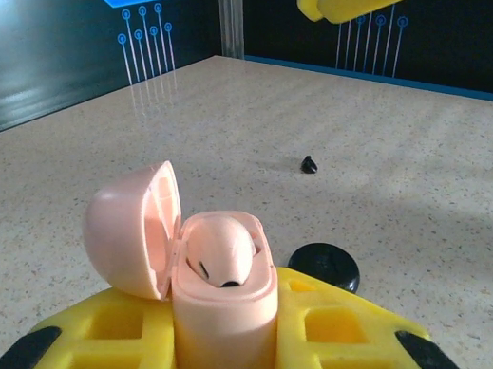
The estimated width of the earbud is 13 millimetres.
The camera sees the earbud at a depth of 69 millimetres.
